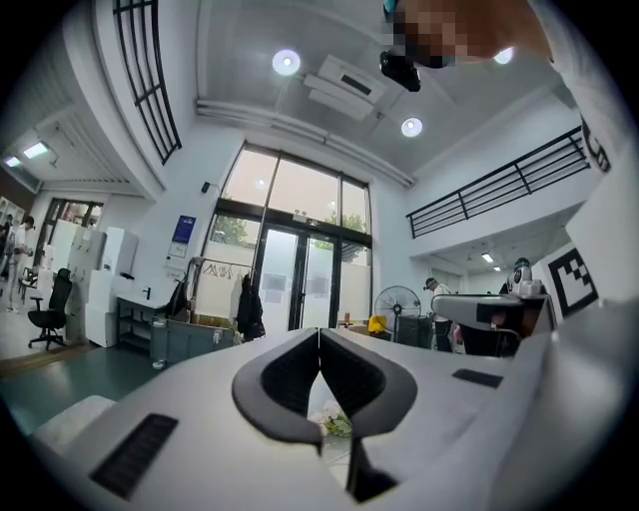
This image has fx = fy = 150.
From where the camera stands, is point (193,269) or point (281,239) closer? The nearer one is point (193,269).
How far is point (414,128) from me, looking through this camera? I'd say 2.63 metres.
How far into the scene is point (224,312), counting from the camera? Roughly 2.12 metres from the viewpoint.
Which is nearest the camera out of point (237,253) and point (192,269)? Point (192,269), I think.
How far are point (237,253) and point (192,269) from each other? Roughly 0.81 metres.
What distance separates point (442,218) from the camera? That's 3.24 metres.
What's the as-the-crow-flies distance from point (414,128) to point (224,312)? Around 5.60 metres.
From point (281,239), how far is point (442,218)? The distance is about 4.06 metres.
